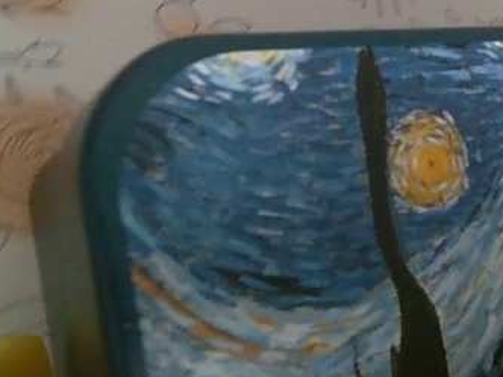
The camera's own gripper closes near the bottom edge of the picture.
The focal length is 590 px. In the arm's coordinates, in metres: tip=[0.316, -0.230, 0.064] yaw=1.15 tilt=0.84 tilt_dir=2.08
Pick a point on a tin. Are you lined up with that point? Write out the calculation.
Tin: at (447, 264)
Spot straight below the gripper: (342, 359)
Gap right in the image ≈ -0.002 m
Gap up in the image ≈ 0.016 m
Image right, in the arm's axes = (cos(yaw), sin(yaw)) = (cos(1.15), sin(1.15)) = (0.408, 0.913)
Image up, in the arm's axes = (-sin(yaw), cos(yaw)) = (-0.913, 0.408)
Move = gap right * image right + gap up * image up = -0.002 * (0.408, 0.913) + 0.016 * (-0.913, 0.408) = (-0.015, 0.005) m
New position = tip + move = (0.316, -0.230) + (-0.015, 0.005) = (0.301, -0.225) m
Length of the move = sqrt((-0.015)^2 + 0.005^2) = 0.016 m
Lined up (within 0.02 m)? 0.016 < 0.02, so yes
